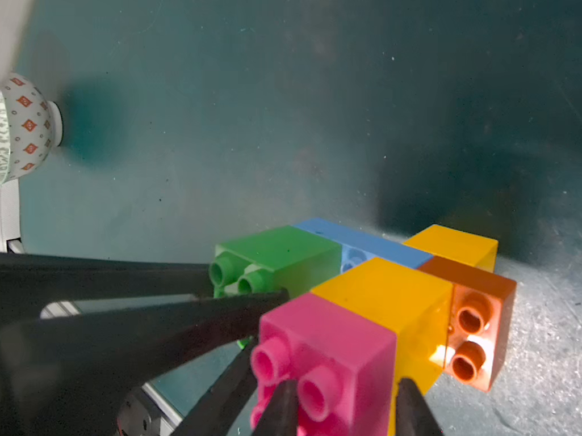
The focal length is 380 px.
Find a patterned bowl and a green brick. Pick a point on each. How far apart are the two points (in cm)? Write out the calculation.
Patterned bowl: at (20, 128), depth ≈ 38.1 cm
Green brick: at (285, 258), depth ≈ 14.4 cm
Gap across the image ≈ 30.8 cm
Depth gap = 38.1 − 14.4 = 23.7 cm
Straight-line distance = √(gap across the image² + depth gap²) = √(30.8² + 23.7²) = 38.9 cm
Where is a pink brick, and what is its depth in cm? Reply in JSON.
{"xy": [323, 347], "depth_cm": 8.9}
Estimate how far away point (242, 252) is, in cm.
14.4
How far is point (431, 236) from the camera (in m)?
0.165
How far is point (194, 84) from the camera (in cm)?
28.1
